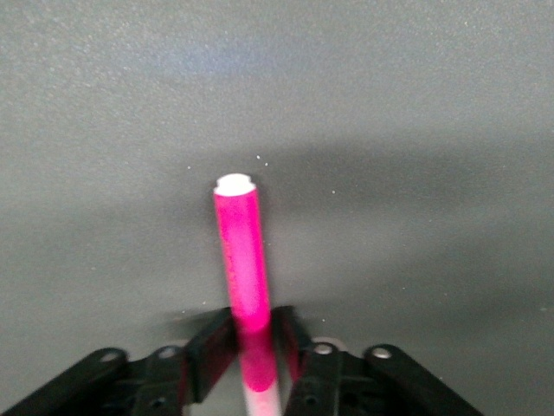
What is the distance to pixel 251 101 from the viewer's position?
4.84 inches

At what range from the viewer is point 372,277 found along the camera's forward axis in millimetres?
145

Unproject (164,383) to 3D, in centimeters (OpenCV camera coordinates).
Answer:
(-3.2, 4.8, 9.3)

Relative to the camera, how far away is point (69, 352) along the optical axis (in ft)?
0.493

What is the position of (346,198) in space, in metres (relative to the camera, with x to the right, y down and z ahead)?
(0.027, -0.005, 0.135)

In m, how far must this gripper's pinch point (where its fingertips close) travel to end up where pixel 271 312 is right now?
0.025

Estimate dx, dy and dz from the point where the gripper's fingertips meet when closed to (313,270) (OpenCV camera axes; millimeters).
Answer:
(25, -37, -21)

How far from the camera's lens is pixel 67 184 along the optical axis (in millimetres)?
129

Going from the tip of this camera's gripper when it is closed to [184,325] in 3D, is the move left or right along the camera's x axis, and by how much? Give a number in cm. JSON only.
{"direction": "left", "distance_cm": 3.2}

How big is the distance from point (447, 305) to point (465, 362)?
1.36 inches

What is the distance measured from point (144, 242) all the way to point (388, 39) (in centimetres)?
12.1

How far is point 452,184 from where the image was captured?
0.135 m

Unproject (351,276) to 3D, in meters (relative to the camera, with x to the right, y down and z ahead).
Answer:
(0.031, 0.028, 0.145)

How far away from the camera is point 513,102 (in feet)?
0.415

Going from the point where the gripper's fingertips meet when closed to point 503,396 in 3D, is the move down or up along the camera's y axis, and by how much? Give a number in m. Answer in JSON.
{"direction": "down", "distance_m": 0.030}

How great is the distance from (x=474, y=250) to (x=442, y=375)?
0.216 feet

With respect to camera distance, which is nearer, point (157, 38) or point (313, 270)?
point (157, 38)

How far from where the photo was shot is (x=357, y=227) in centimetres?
13.8

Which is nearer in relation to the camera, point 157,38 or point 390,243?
point 157,38

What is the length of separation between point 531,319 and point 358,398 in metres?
0.105

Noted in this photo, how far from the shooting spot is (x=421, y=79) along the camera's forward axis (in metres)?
0.123

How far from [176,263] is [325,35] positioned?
105mm

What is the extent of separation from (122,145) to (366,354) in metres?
0.116

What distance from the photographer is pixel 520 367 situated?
0.162 meters
